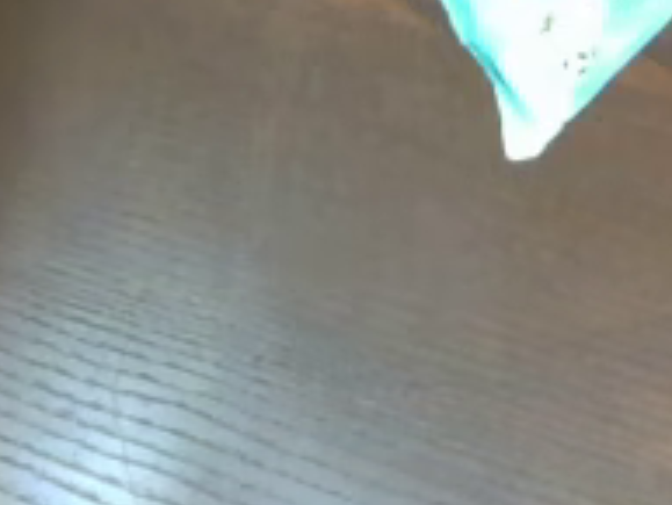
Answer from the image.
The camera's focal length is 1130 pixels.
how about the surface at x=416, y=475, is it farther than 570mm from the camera no
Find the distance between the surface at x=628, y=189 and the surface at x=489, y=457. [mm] 92mm
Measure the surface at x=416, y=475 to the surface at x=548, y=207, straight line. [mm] 92mm
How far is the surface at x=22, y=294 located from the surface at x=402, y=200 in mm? 122mm
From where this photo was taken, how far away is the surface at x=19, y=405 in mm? 356mm
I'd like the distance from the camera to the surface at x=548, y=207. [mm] 347mm
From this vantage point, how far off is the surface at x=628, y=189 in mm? 347mm
